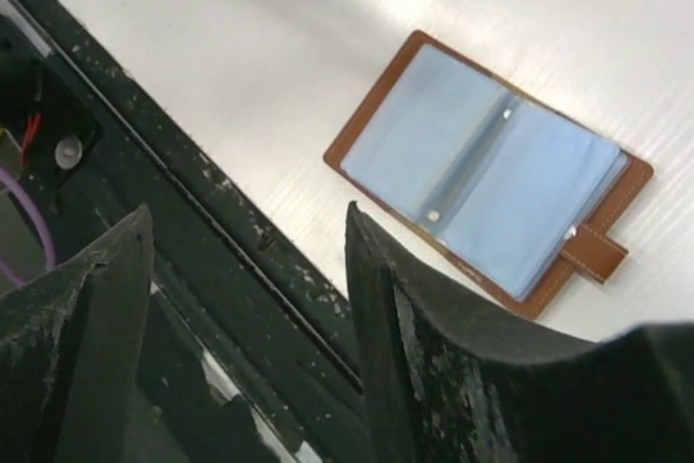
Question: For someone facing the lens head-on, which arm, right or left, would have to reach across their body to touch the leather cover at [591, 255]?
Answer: right

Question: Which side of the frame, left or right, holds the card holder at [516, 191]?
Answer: right

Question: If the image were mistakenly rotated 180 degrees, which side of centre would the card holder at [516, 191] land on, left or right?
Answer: left

